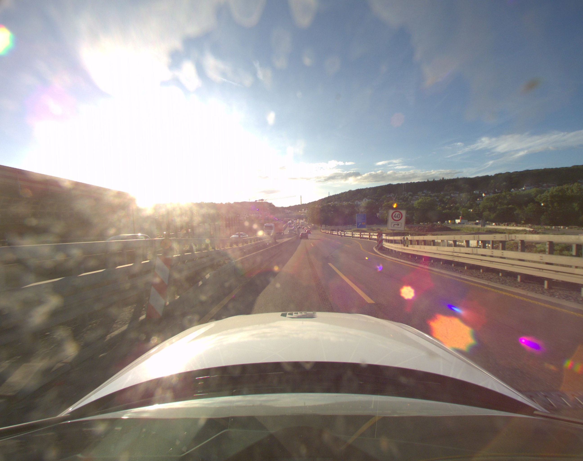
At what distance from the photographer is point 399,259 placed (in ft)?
37.9

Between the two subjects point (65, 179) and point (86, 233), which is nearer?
point (65, 179)

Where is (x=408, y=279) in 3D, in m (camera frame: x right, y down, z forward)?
(3.70, 1.61, 7.14)

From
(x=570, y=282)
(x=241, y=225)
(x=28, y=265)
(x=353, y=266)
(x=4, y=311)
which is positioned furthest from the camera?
(x=241, y=225)

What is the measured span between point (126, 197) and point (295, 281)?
27.2 meters

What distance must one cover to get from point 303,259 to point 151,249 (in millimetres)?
8033

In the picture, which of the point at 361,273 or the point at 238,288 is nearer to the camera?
the point at 238,288

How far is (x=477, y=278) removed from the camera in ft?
22.1

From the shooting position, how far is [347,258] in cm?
1295

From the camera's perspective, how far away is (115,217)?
25230mm

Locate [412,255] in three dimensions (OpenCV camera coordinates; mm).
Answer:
(6461, 1436, 12020)

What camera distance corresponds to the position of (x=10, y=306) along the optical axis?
7.71ft

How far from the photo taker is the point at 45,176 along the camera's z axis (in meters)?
17.0

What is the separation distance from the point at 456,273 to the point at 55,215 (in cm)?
2995

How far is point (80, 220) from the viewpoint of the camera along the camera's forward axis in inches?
872

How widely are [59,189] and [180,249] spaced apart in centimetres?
2000

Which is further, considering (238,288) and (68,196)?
(68,196)

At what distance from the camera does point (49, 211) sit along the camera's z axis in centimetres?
1922

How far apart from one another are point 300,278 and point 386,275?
307 cm

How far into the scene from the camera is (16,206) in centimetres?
1683

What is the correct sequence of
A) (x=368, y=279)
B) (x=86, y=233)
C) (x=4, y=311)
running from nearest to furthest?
(x=4, y=311), (x=368, y=279), (x=86, y=233)

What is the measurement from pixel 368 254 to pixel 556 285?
9.40 meters

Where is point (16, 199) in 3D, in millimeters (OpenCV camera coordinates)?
(-21272, -2255, 16613)
